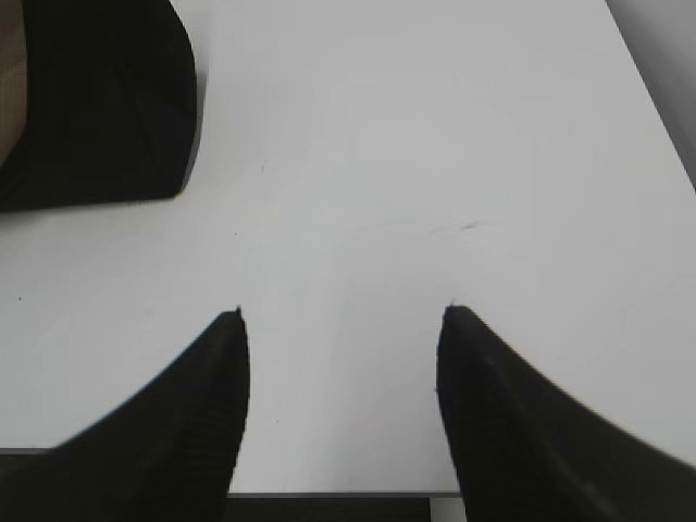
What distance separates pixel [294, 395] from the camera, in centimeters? 32.7 cm.
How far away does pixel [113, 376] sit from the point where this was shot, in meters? 0.336 m.
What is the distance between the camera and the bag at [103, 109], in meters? 0.346 m.
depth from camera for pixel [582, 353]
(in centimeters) 33.7 cm.
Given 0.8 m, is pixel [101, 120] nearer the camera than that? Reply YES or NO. YES.
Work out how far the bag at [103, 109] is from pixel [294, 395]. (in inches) 8.6 in.
